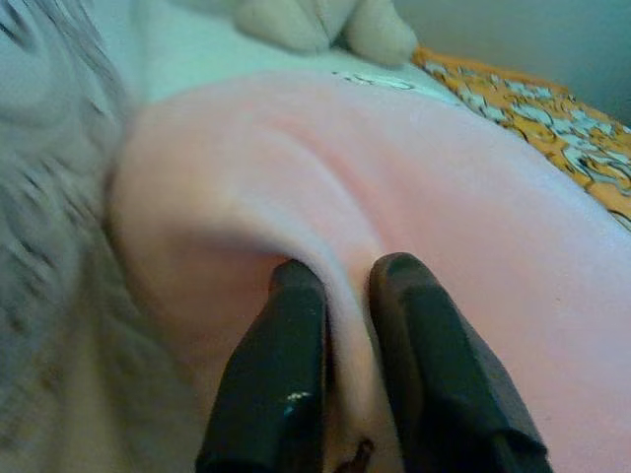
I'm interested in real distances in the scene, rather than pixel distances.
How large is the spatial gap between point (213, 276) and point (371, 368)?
0.175 ft

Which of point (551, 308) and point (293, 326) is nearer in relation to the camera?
point (293, 326)

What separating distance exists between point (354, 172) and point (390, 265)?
0.051 metres

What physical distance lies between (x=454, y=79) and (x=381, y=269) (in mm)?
1193

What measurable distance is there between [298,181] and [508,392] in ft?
0.251

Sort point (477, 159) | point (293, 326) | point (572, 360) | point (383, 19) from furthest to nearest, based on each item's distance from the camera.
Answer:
point (383, 19) → point (477, 159) → point (572, 360) → point (293, 326)

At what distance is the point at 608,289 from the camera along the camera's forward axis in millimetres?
109

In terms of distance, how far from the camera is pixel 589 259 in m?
0.115

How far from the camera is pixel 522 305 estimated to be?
0.354ft

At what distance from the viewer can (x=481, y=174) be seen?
135 mm

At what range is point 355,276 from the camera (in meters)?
0.092

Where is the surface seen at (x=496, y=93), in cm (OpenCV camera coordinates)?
(50.8, -42.5, 114.2)

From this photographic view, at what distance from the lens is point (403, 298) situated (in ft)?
0.248

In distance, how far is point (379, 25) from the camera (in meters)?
1.001

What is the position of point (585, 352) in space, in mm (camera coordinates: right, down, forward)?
(66, 27, 99)

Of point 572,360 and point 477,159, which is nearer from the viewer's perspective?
point 572,360

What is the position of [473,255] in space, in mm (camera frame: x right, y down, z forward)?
(45, 4, 118)

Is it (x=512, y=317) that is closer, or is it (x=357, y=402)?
(x=357, y=402)

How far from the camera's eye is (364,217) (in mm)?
112

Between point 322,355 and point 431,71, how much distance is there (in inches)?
48.59

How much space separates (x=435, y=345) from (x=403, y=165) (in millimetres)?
86

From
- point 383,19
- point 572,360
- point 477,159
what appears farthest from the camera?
point 383,19

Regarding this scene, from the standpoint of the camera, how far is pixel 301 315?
70mm
